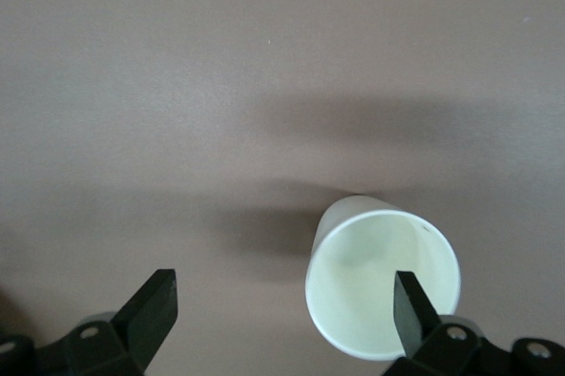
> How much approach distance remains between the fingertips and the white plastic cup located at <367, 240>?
10.0 centimeters
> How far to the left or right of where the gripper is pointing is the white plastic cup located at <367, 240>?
right: 5.3 centimeters
